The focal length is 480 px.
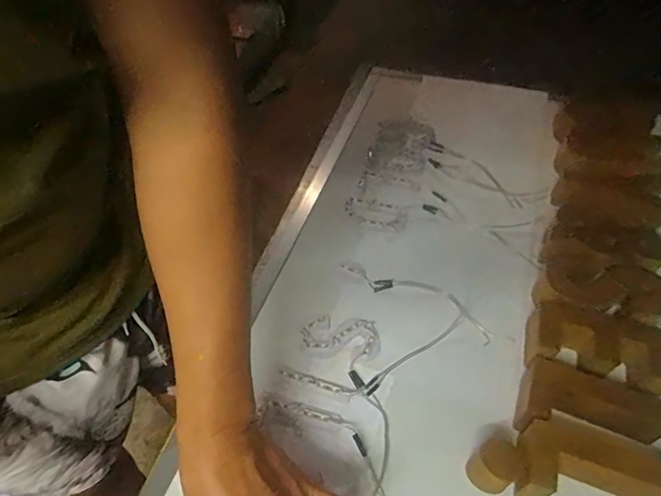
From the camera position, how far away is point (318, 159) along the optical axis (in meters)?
0.716

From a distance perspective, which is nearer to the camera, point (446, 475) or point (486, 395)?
point (446, 475)

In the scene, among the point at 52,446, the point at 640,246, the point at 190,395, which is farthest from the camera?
the point at 640,246

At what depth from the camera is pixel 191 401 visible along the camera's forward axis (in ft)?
1.072

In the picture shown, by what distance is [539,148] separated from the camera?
0.736 meters

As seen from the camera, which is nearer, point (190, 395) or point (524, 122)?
point (190, 395)

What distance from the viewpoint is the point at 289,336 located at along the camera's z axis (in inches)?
19.74

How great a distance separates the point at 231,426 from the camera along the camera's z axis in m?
0.330

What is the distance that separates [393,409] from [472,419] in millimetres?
71

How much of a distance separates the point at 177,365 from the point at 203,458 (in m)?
0.067

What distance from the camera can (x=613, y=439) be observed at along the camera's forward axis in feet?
1.462

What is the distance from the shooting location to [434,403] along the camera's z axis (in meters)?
0.469

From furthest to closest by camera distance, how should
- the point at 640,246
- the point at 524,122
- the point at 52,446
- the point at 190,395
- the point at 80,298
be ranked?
the point at 524,122, the point at 640,246, the point at 52,446, the point at 80,298, the point at 190,395

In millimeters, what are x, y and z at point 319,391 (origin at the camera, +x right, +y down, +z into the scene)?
(-13, 140, 465)

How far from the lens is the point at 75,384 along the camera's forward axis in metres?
0.436

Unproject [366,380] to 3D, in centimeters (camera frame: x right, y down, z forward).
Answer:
(3.3, 13.1, 47.9)

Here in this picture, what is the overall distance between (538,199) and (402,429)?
0.368 metres

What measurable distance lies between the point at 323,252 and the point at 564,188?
33.9 centimetres

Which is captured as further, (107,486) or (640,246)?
(107,486)

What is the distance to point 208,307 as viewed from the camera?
0.323 meters

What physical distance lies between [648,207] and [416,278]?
11.72 inches

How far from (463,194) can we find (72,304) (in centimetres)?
49.3

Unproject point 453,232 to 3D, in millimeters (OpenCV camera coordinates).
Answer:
(148, -19, 623)
